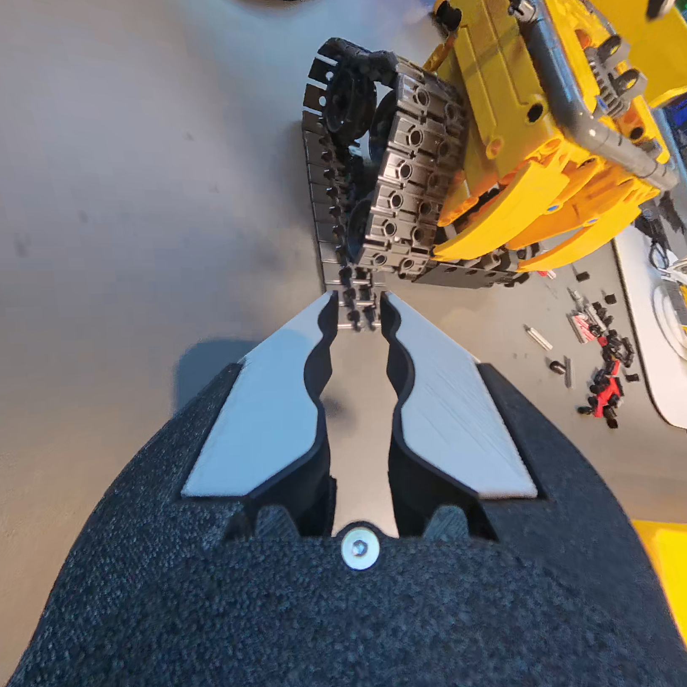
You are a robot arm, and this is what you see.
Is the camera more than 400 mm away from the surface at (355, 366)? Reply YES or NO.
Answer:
NO
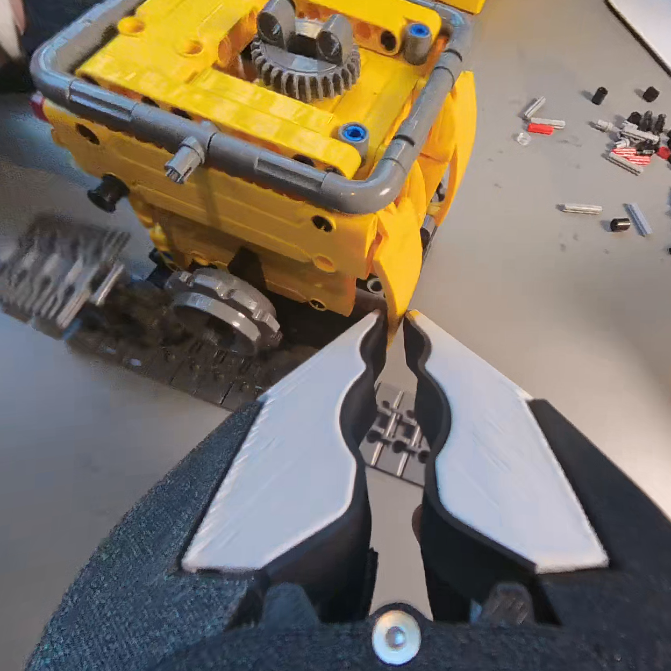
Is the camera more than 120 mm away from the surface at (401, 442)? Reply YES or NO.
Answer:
YES
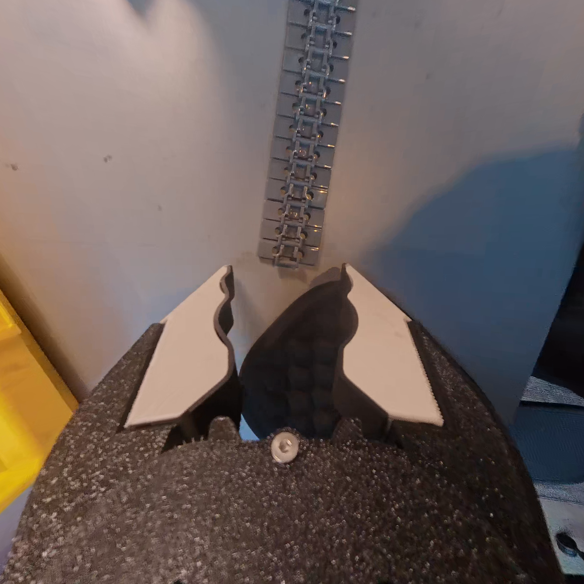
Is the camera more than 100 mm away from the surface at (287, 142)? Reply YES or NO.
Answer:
YES
